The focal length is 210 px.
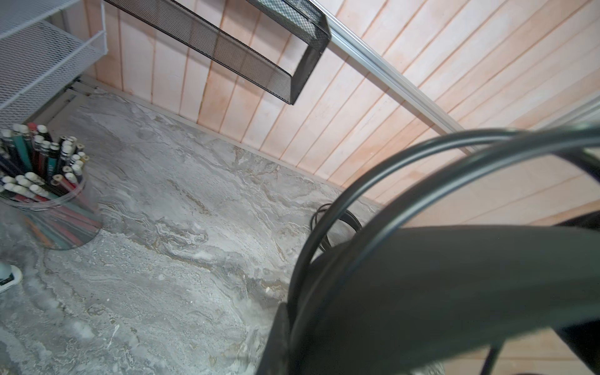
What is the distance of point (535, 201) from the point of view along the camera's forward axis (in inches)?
24.81

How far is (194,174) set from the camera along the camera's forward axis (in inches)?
20.79

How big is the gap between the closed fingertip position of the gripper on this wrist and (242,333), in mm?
399

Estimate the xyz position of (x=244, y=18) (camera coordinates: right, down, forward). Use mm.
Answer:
(-106, -349, 448)

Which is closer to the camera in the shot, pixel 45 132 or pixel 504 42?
pixel 45 132

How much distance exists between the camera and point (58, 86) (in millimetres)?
323

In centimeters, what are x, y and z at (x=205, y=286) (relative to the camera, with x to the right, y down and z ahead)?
(-17.8, 17.6, 42.3)

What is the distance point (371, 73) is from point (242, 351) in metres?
0.656

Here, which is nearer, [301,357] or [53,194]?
[301,357]

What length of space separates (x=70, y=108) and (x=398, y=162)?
66.6 centimetres

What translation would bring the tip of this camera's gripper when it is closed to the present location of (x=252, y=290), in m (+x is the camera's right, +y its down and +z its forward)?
(-0.092, 0.150, 0.372)

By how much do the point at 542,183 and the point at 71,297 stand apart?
114.2 centimetres

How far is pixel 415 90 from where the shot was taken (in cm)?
52.0

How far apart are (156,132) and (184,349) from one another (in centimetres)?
45.7

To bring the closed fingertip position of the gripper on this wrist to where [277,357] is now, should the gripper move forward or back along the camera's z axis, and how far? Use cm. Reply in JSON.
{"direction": "back", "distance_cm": 3.0}

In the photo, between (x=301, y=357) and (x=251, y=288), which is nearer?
(x=301, y=357)

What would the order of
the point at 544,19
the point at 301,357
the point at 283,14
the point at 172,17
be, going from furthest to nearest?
the point at 544,19 > the point at 172,17 > the point at 283,14 > the point at 301,357

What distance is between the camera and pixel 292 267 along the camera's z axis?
21.40 inches

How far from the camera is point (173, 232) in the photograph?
441 mm

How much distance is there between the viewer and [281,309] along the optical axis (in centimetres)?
8.7

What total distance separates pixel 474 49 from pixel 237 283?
0.742 metres

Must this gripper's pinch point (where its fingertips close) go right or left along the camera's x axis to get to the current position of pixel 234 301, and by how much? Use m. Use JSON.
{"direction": "left", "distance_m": 0.122}

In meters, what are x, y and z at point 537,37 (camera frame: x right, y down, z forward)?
(0.548, -0.327, 0.474)

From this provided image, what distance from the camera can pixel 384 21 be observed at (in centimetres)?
45.4

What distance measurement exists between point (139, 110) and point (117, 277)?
1.263 feet

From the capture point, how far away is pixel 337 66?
1.718 feet

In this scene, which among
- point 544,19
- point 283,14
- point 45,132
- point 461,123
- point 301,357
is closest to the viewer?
point 301,357
